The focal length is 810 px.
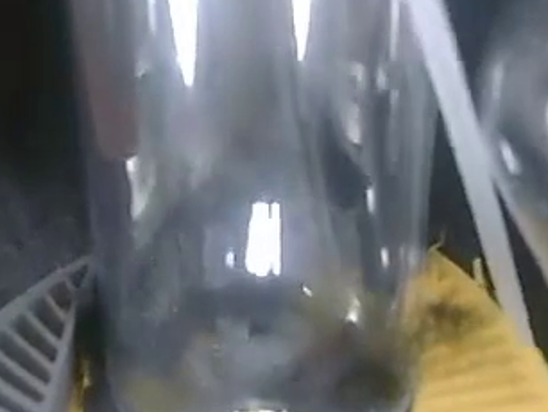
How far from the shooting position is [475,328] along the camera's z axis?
115 millimetres

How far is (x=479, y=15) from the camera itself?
0.395ft

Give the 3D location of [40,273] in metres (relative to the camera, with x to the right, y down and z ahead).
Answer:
(-0.040, 0.012, 0.138)

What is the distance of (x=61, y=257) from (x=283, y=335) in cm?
5.0

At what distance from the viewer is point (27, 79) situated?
126mm

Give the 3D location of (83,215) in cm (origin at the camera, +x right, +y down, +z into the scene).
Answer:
(-3.2, 0.2, 13.4)

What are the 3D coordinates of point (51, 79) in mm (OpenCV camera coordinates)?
(-35, -20, 126)

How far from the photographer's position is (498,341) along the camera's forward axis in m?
0.112

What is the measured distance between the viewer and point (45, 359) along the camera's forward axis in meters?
0.105

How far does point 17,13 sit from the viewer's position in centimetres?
12.2

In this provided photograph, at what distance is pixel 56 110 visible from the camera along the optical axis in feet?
0.418

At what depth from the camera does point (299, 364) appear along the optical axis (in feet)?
0.347

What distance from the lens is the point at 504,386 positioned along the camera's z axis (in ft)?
0.342
